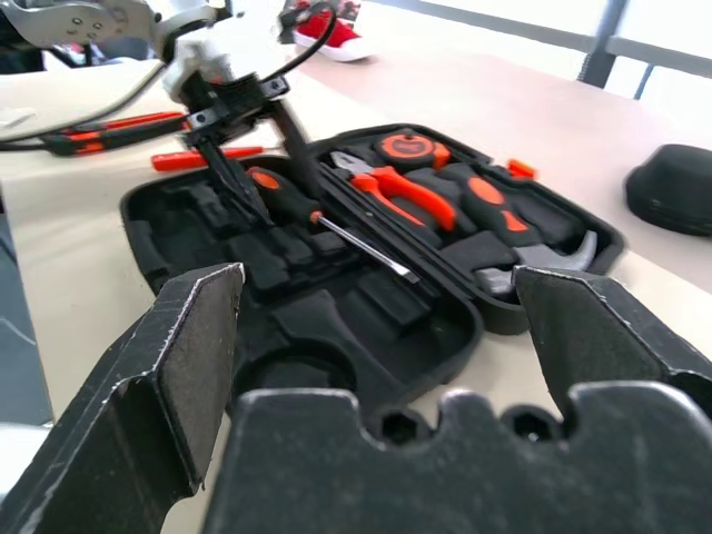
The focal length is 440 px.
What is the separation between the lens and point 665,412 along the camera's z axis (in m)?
0.048

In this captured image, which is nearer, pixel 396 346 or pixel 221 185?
pixel 396 346

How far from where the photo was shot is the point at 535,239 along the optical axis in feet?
0.987

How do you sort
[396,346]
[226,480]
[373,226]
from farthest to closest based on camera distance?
1. [373,226]
2. [396,346]
3. [226,480]

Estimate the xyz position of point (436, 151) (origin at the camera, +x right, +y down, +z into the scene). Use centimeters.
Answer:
(7.4, -9.9, 39.4)

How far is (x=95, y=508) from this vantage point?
0.170 feet

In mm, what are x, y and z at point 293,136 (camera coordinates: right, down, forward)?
(-42, -88, 308)

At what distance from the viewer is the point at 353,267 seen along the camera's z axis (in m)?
0.283

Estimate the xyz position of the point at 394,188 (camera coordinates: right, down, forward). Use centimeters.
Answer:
(3.2, -5.8, 34.7)

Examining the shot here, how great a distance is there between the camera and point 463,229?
1.023 feet

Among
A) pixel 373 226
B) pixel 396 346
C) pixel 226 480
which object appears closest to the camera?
pixel 226 480

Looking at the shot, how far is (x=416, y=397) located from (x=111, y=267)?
218 millimetres

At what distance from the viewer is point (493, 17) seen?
0.956 metres

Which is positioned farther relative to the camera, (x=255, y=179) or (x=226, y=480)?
(x=255, y=179)

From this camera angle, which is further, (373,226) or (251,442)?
(373,226)

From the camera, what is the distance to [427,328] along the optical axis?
249 mm

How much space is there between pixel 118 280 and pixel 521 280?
0.262 meters

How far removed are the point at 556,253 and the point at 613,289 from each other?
0.255 m

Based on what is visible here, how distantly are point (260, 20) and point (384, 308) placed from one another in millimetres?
193

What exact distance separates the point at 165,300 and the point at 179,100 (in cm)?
26.9

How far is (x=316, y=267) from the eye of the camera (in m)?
0.275

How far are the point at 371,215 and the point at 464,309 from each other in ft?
0.330

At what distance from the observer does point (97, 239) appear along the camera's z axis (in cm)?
31.3
